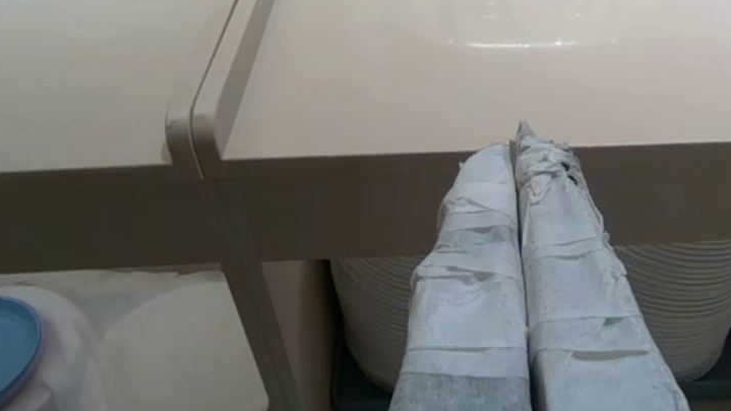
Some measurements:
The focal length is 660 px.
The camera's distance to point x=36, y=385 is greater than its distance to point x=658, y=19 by 0.30 m.
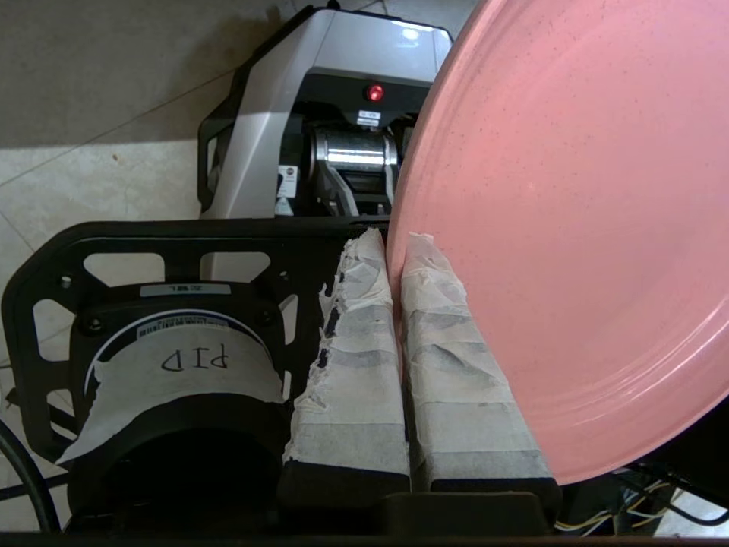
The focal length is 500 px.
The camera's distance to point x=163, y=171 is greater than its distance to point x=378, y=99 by 0.14 m.
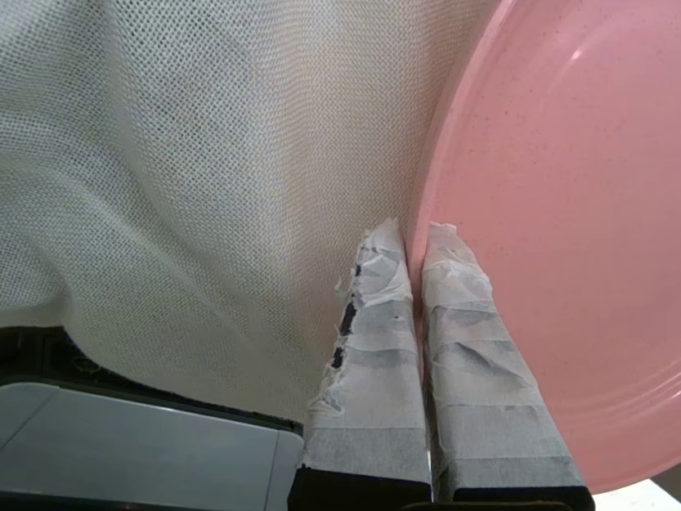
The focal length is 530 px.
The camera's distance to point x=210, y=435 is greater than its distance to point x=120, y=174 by 0.31 m.
